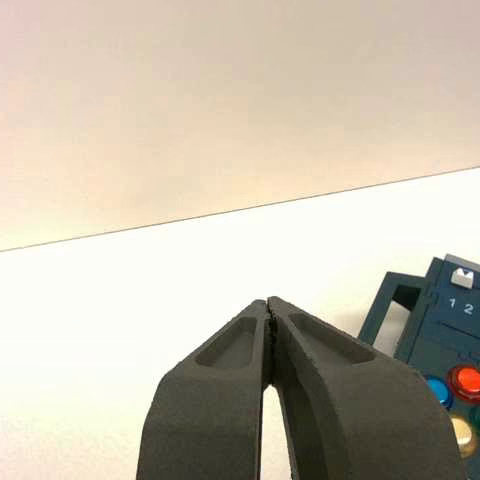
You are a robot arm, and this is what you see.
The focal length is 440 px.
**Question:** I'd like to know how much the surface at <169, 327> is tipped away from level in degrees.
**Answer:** 0 degrees

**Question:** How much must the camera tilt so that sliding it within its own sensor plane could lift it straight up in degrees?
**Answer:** 49 degrees

